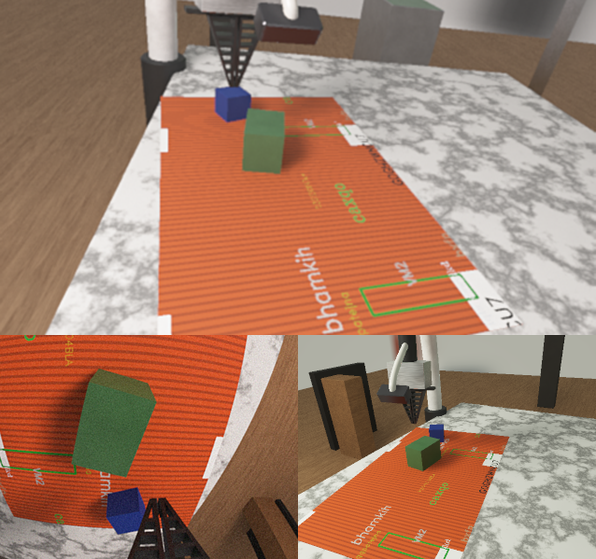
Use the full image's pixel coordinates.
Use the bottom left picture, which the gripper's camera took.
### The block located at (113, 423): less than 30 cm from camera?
yes

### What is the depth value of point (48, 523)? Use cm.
~30.1 cm

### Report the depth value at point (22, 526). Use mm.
~306 mm

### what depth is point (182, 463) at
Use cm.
~25.2 cm

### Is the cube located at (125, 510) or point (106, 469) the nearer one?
point (106, 469)

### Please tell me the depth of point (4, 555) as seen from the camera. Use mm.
~389 mm

